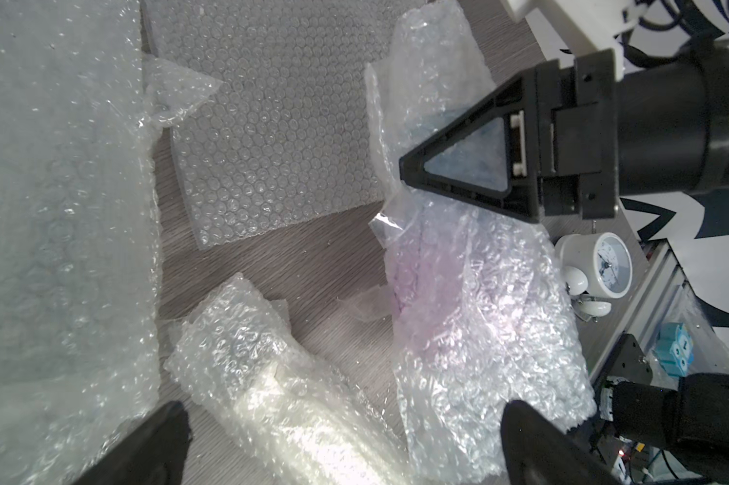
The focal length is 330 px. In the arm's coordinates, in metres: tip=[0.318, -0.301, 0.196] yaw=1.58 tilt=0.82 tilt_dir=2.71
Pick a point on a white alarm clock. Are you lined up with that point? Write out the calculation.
White alarm clock: at (595, 254)
Going straight down, the gripper lands at: (259, 372)
Offset right in the picture: about 0.382 m
Offset up in the picture: about 0.100 m
Picture right, in the arm's axes = (cos(yaw), sin(yaw)) = (cos(1.58), sin(1.58)) = (-0.009, 1.000)
Picture up, in the arm's axes = (-sin(yaw), cos(yaw)) = (-1.000, -0.009)
Move = offset right * picture right + offset up * picture up = 0.382 * (-0.009, 1.000) + 0.100 * (-1.000, -0.009) = (-0.103, 0.381) m
Target = tip + move = (0.318, -0.301) + (-0.103, 0.381) = (0.215, 0.080) m
Length of the move = sqrt((-0.103)^2 + 0.381^2) = 0.395 m
Lined up (within 0.02 m)? 0.395 >= 0.02, so no
